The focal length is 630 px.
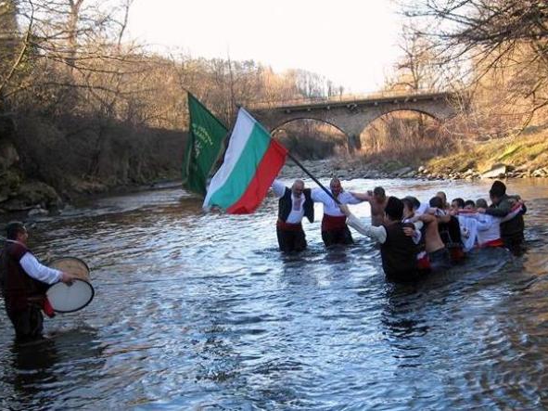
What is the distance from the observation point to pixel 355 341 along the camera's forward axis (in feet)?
26.5

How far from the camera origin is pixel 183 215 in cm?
2700

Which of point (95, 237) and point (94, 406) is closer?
point (94, 406)

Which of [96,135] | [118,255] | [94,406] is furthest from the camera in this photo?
[96,135]

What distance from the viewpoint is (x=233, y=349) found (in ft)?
26.7

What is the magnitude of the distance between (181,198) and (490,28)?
2844 cm

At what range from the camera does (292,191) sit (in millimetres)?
14495

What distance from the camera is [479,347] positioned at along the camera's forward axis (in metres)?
7.40

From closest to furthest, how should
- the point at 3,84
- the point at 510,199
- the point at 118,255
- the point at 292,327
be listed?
the point at 292,327 → the point at 510,199 → the point at 118,255 → the point at 3,84

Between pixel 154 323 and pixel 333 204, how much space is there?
6.16 m

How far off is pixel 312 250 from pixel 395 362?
7.91 m

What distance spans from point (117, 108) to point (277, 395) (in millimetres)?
48998

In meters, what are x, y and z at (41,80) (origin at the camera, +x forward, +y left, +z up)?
(28.07, 10.36, 5.57)

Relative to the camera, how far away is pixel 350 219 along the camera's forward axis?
9420mm

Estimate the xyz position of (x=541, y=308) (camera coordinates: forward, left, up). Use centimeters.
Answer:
(869, -367, -141)

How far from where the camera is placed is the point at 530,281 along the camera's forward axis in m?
10.2

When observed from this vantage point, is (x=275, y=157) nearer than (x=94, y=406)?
No

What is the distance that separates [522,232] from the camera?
1341 centimetres

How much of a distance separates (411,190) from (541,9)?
73.5ft

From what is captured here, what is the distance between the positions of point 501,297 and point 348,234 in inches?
248

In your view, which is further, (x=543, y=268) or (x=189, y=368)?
(x=543, y=268)

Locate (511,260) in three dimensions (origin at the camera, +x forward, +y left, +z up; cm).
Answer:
(1198, -449, -104)

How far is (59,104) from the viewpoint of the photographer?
38.7 metres
